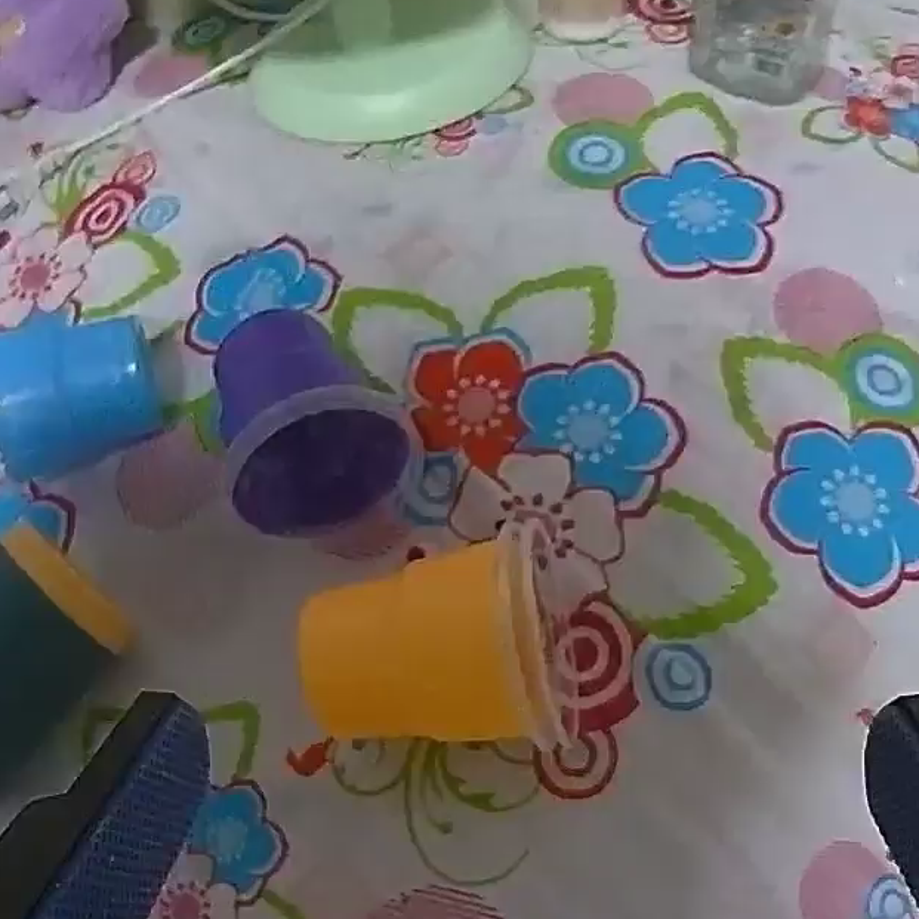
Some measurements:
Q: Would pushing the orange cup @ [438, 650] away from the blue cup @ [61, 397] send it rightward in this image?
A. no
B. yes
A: B
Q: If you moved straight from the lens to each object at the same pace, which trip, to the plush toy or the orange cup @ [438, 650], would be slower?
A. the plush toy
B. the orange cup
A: A
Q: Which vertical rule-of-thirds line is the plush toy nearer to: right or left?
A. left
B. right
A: A
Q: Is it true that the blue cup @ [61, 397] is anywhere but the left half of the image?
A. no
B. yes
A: A
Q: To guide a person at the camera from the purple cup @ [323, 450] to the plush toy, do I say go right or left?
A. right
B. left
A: B
